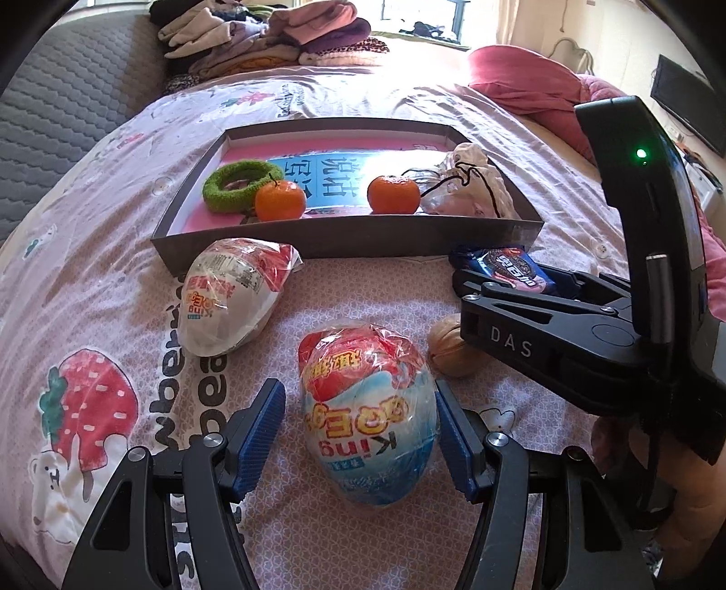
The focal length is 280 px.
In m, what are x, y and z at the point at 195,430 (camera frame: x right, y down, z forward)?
(-0.081, 0.059, 0.114)

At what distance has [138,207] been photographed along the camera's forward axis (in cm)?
21.7

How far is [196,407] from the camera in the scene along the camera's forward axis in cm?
11.9

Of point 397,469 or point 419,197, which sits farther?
point 419,197

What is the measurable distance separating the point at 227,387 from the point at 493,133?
542mm

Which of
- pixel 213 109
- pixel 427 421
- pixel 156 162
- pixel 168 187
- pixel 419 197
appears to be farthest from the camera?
pixel 213 109

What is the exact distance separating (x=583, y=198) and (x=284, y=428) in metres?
0.47

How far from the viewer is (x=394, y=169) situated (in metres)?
0.27

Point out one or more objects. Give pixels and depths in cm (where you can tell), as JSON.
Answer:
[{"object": "shallow grey box", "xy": [344, 236], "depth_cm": 17.6}, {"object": "toy egg", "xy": [367, 427], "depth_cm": 8.3}, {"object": "walnut", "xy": [448, 351], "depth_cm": 12.7}, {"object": "green hair tie", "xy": [236, 183]}]

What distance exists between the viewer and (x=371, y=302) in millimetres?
163

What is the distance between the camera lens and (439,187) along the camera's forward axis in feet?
0.63

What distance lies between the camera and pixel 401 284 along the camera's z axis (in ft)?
0.57

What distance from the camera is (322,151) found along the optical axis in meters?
0.28

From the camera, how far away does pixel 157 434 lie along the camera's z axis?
0.355 ft

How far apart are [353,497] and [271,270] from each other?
0.11 m

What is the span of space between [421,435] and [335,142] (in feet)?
1.09

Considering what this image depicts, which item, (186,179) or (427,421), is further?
(186,179)

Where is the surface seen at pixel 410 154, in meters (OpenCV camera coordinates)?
(0.062, -0.186, 0.292)
